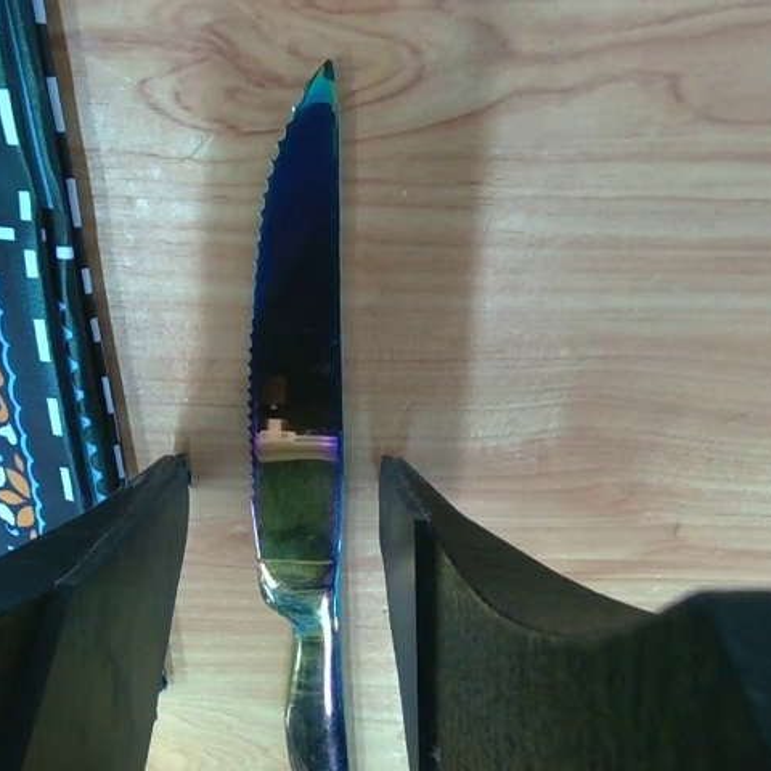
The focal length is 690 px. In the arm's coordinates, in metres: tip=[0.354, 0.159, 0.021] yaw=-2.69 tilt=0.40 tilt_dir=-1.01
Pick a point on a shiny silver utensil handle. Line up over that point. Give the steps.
Shiny silver utensil handle: at (318, 722)
Where the gripper would land: (282, 471)
Gap right in the picture ~ 0.008 m
Gap up in the picture ~ -0.075 m
Picture right, in the arm's axes = (cos(yaw), sin(yaw)) = (cos(-2.69), sin(-2.69)) = (-0.900, -0.436)
Picture up, in the arm's axes = (-sin(yaw), cos(yaw)) = (0.436, -0.900)
Move = gap right * picture right + gap up * picture up = 0.008 * (-0.900, -0.436) + (-0.075) * (0.436, -0.900) = (-0.040, 0.064) m
New position = tip + move = (0.354, 0.159) + (-0.040, 0.064) = (0.314, 0.223) m
Length of the move = sqrt((-0.040)**2 + 0.064**2) = 0.075 m
Lined up to begin with (within 0.02 m)? 0.075 >= 0.02, so no
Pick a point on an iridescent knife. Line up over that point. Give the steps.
Iridescent knife: at (294, 325)
Where the gripper would land: (282, 471)
Gap right in the picture ~ 0.003 m
Gap up in the picture ~ 0.036 m
Picture right, in the arm's axes = (cos(yaw), sin(yaw)) = (cos(-2.69), sin(-2.69)) = (-0.900, -0.436)
Picture up, in the arm's axes = (-sin(yaw), cos(yaw)) = (0.436, -0.900)
Move = gap right * picture right + gap up * picture up = 0.003 * (-0.900, -0.436) + 0.036 * (0.436, -0.900) = (0.013, -0.034) m
New position = tip + move = (0.354, 0.159) + (0.013, -0.034) = (0.367, 0.125) m
Length of the move = sqrt(0.013**2 + (-0.034)**2) = 0.036 m
Lined up to begin with (within 0.02 m)? 0.036 >= 0.02, so no
